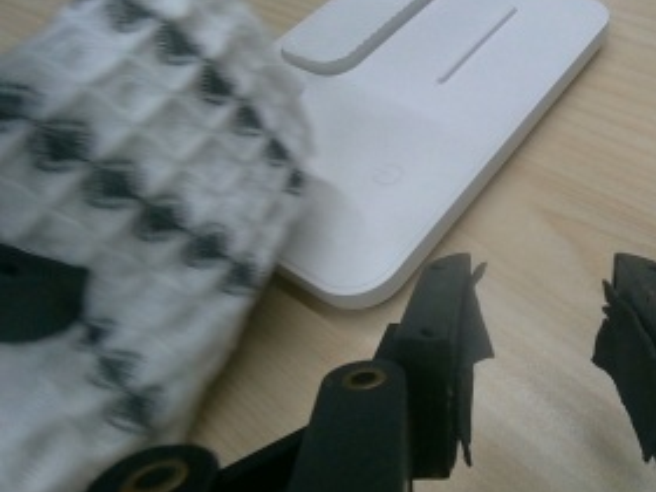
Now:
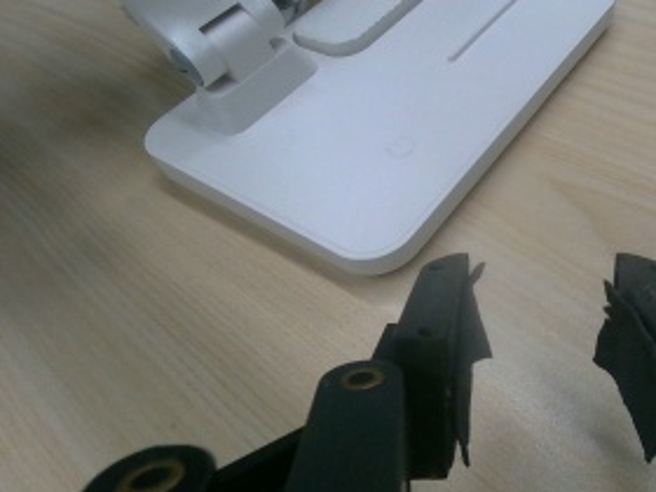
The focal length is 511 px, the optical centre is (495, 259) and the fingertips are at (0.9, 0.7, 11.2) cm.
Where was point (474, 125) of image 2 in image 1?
[462, 152]
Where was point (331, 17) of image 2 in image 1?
[319, 34]
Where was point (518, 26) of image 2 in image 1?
[510, 46]
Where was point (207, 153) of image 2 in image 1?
[200, 184]
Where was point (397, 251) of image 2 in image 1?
[382, 286]
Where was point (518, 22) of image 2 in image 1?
[510, 41]
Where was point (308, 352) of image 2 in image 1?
[289, 388]
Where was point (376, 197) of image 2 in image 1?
[361, 229]
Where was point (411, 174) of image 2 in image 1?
[397, 204]
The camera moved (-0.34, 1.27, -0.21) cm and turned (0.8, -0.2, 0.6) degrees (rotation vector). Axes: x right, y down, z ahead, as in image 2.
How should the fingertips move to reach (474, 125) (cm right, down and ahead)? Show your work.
Same point in image 1: (462, 152)
Lens distortion: small
With the camera's turn undone = (462, 152) rotated by (-0.8, 0.2, -0.6) degrees = (463, 160)
Parallax in y = 160 - 125 = 35 px
Pixels from centre = 160 - 259 = -99 px
Depth = (focal length × move down - pixels from centre × move ahead) / parallax = (511 × 1.27 - (-99) × (-0.21)) / 35 = (648.97 - 20.79) / 35 = 628.18 / 35 = 17.9 cm
Right of the camera = (x - centre x) × depth / focal length = (474 - 495) × 17.9 / 511 = -0.7 cm
Down from the camera = (y - centre y) × depth / focal length = (125 - 259) × 17.9 / 511 = -4.7 cm
Offset = (right, down, depth) - fingertips = (-0.7, -4.7, 17.9) - (0.9, 0.7, 11.2) = (-1.6, -5.4, 6.7) cm
Would closing now pinch that exact spot? no
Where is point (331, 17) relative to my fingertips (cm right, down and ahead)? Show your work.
Same point in image 1: (319, 34)
Lens distortion: small
With the camera's turn undone = (319, 34) rotated by (-0.8, 0.2, -0.6) degrees = (320, 45)
Parallax in y = 45 - 17 = 28 px
Pixels from centre = 45 - 259 = -214 px
Depth = (focal length × move down - pixels from centre × move ahead) / parallax = (511 × 1.27 - (-214) × (-0.21)) / 28 = (648.97 - 44.94) / 28 = 604.03 / 28 = 21.6 cm
Right of the camera = (x - centre x) × depth / focal length = (331 - 495) × 21.6 / 511 = -6.9 cm
Down from the camera = (y - centre y) × depth / focal length = (17 - 259) × 21.6 / 511 = -10.2 cm
Offset = (right, down, depth) - fingertips = (-6.9, -10.2, 21.6) - (0.9, 0.7, 11.2) = (-7.8, -10.9, 10.4) cm
Would closing now pinch that exact spot? no
